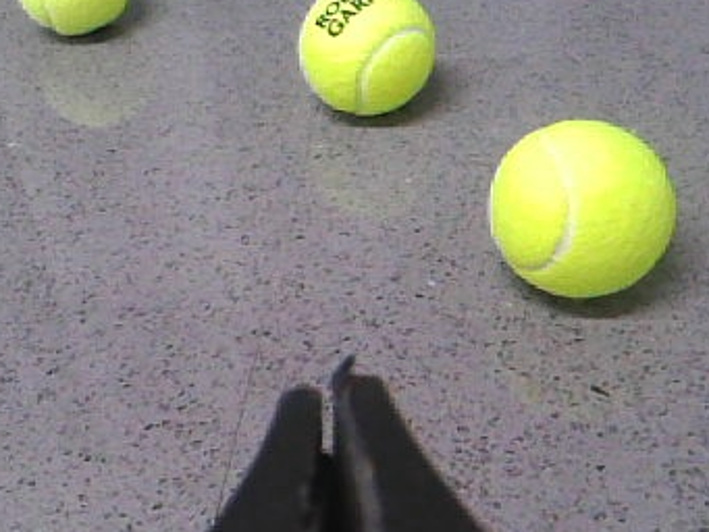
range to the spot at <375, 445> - 0.10 m
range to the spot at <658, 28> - 0.57 m
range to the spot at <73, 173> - 0.49 m
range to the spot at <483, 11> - 0.60 m
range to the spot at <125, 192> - 0.47 m
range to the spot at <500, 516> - 0.32 m
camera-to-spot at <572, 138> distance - 0.37 m
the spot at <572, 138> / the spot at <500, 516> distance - 0.14 m
